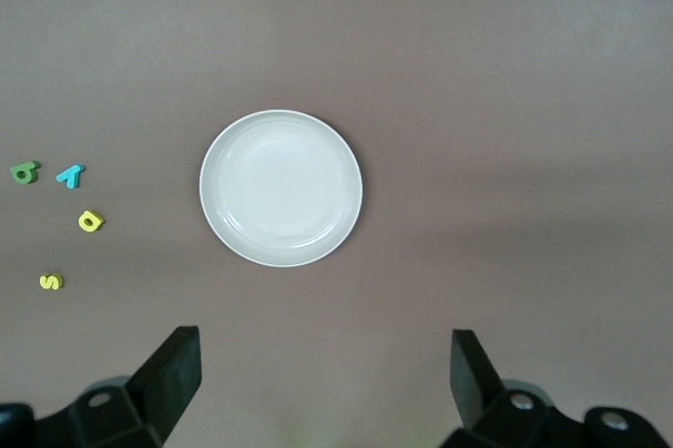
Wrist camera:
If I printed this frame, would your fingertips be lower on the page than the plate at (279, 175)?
yes
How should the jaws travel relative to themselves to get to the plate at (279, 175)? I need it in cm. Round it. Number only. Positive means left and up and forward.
8, 3, 38
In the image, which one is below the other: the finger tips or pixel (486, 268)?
the finger tips
